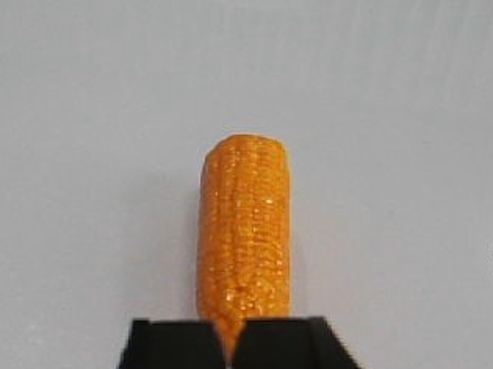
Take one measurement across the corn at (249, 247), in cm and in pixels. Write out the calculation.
Physical size ≈ 4.0 cm
Edge pixels: (197, 247), (290, 247)
Apparent size = 290 - 197 = 93 px
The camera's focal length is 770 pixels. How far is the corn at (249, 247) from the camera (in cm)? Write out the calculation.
Depth = focal length × physical size / apparent size = 770 × 4.0 / 93 = 33.1 cm
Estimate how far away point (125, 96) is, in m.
0.495
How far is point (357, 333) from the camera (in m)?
0.338
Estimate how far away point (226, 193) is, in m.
0.346
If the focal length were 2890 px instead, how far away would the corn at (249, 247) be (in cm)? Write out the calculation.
Depth = focal length × physical size / apparent size = 2890 × 4.0 / 93 = 124.3 cm
